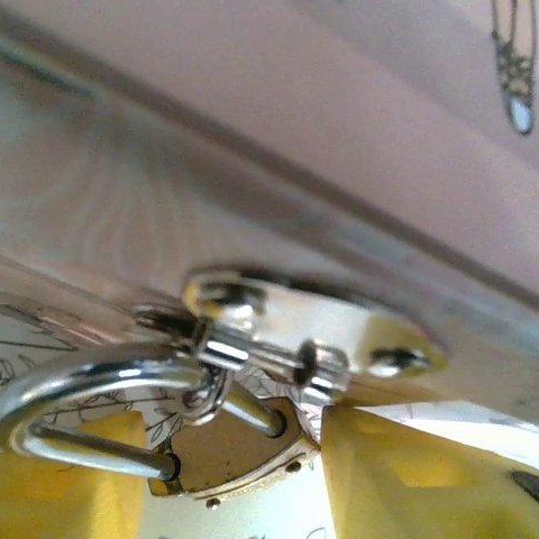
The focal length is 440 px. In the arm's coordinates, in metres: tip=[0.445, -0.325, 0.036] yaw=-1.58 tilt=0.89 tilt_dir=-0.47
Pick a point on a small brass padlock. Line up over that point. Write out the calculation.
Small brass padlock: pixel (222, 450)
Going straight down, the gripper lands at: (233, 430)
Error right in the picture ≈ -0.003 m
Error up in the picture ≈ -0.004 m
Picture right, in the arm's axes = (cos(yaw), sin(yaw)) = (cos(-1.58), sin(-1.58)) = (-0.009, -1.000)
Picture up, in the arm's axes = (-sin(yaw), cos(yaw)) = (1.000, -0.009)
Move = error right · picture right + error up · picture up = -0.003 · (-0.009, -1.000) + (-0.004) · (1.000, -0.009) = (-0.004, 0.003) m
Target = tip + move = (0.445, -0.325) + (-0.004, 0.003) = (0.441, -0.322) m
Length of the move = √((-0.004)² + 0.003²) = 0.005 m
Lined up already (within 0.02 m)? 0.005 < 0.02, so yes
